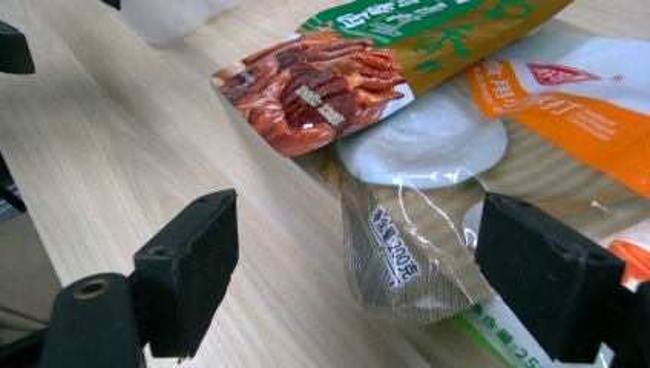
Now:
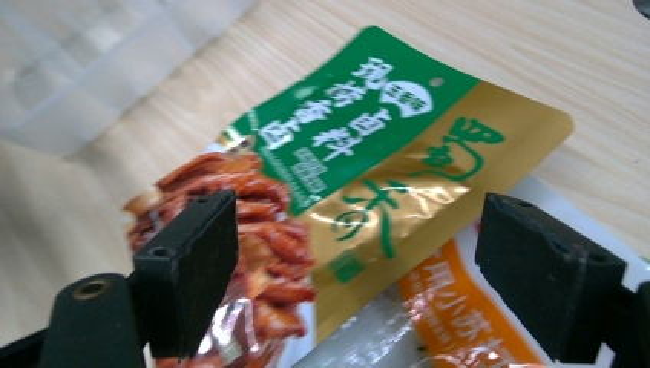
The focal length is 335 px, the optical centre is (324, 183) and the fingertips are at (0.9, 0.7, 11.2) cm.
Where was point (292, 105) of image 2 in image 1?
[361, 6]
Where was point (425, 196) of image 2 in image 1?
[489, 28]
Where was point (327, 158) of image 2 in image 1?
[400, 24]
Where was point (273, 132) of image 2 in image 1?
[348, 19]
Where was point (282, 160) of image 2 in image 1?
[359, 30]
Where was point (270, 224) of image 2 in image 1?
[359, 53]
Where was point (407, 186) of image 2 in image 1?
[472, 26]
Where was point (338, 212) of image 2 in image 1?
[415, 44]
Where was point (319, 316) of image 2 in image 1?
[412, 87]
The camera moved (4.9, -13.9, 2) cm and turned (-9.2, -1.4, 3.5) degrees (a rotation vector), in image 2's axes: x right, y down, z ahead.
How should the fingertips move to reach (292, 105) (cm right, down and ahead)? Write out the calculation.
In image 1: (361, 6)
Lens distortion: small
With the camera's turn undone = (361, 6) rotated by (9.2, 1.4, -3.5) degrees = (360, -73)
Shift in y = -73 - 105 = -178 px
Pixels from centre = -73 - 183 = -256 px
Depth = (focal length * move down - pixels from centre * move ahead) / shift = (335 * (-13.9) - (-256) * 2) / (-178) = (-4656.5 - (-512)) / (-178) = -4144.5 / (-178) = 23.3 cm
Right of the camera = (x - centre x) * depth / focal length = (292 - 324) * 23.3 / 335 = -2.2 cm
Down from the camera = (y - centre y) * depth / focal length = (105 - 183) * 23.3 / 335 = -5.4 cm
Offset = (right, down, depth) - fingertips = (-2.2, -5.4, 23.3) - (0.9, 0.7, 11.2) = (-3.1, -6.1, 12.1) cm
Would closing now pinch that exact spot? no
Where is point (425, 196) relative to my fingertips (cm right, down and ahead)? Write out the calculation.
In image 1: (489, 28)
Lens distortion: small
With the camera's turn undone = (489, 28) rotated by (9.2, 1.4, -3.5) degrees = (504, -58)
Shift in y = -58 - 196 = -254 px
Pixels from centre = -58 - 183 = -241 px
Depth = (focal length * move down - pixels from centre * move ahead) / shift = (335 * (-13.9) - (-241) * 2) / (-254) = (-4656.5 - (-482)) / (-254) = -4174.5 / (-254) = 16.4 cm
Right of the camera = (x - centre x) * depth / focal length = (425 - 324) * 16.4 / 335 = 4.9 cm
Down from the camera = (y - centre y) * depth / focal length = (196 - 183) * 16.4 / 335 = 0.6 cm
Offset = (right, down, depth) - fingertips = (4.9, 0.6, 16.4) - (0.9, 0.7, 11.2) = (4.0, -0.1, 5.2) cm
Would closing now pinch that exact spot? no
